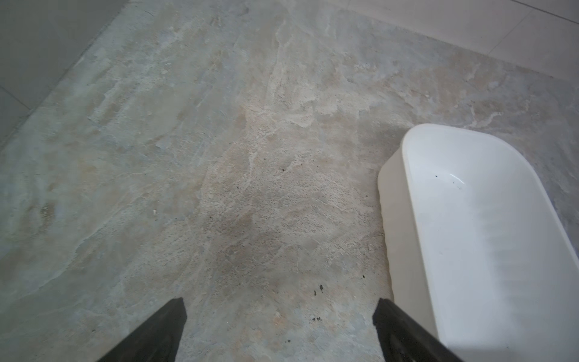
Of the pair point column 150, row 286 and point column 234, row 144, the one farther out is point column 234, row 144.
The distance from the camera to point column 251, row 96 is 28.2 centimetres.
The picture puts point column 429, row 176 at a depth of 27.5 centimetres.
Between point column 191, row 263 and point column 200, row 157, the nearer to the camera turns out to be point column 191, row 263.
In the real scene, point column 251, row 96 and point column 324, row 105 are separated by 10.7 centimetres, point to point.
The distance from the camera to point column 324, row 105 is 29.7 centimetres.
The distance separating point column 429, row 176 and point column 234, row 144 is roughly 26.3 centimetres.
